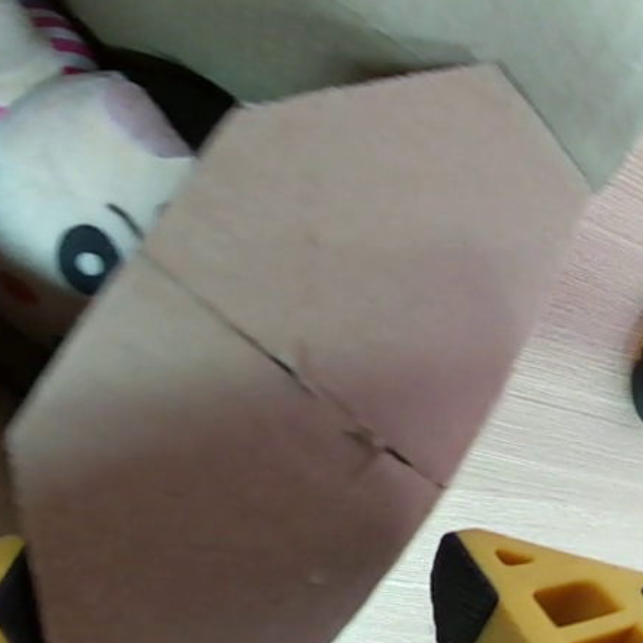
- the soft toy at 53,186 left/right of gripper: Left.
- the soft toy at 53,186 ahead of fingertips along the gripper's pointing direction: 9.5 cm.
- required vertical end effector shift to the soft toy at 53,186, wrist frame: Up 2.9 cm.
